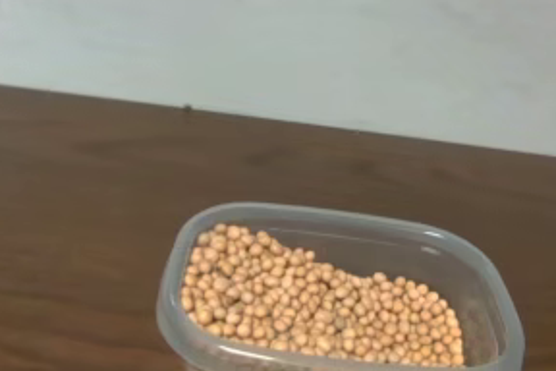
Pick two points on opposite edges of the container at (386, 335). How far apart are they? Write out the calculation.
Actual size ~ 15.1 cm
Edges: (156, 314), (523, 348)
Size in pixels = sqrt((523 - 156)**2 + (348 - 314)**2) = 369 px
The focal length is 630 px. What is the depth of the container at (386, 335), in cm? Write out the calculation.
Depth = focal length * actual size / size in pixels = 630 * 15.1 / 369 = 25.8 cm
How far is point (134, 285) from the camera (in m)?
0.37
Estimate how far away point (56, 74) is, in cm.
58.6
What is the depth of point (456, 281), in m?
0.32
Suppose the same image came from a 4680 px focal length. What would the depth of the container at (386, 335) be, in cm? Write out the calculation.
Depth = focal length * actual size / size in pixels = 4680 * 15.1 / 369 = 191.5 cm
